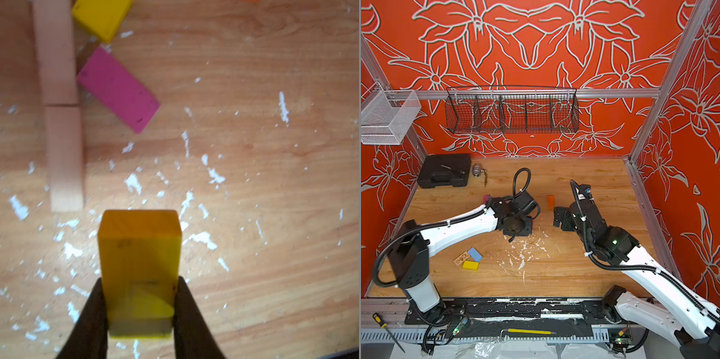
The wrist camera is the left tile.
Operator: Guess how far the yellow block located at (140, 245) is from the lens. [cm]
Robot: Roughly 7.0 centimeters.
Operator: Who's closer to the camera, the spot at (131, 117) or the spot at (275, 17)?
Robot: The spot at (131, 117).
Operator: Looking at this photo, what's the depth of the spot at (188, 227), in cm?
Robot: I'd say 20.3 centimeters.
Operator: distance from camera to the spot at (182, 69), in cm?
Robot: About 17.1 centimeters.
